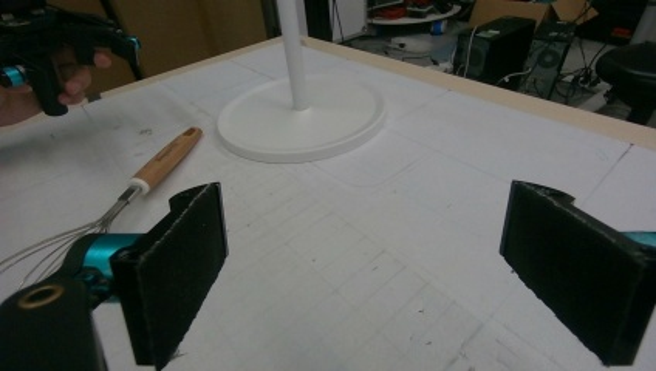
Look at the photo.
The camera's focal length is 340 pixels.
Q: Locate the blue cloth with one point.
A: not in this picture
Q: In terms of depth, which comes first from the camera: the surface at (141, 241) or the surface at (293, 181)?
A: the surface at (141, 241)
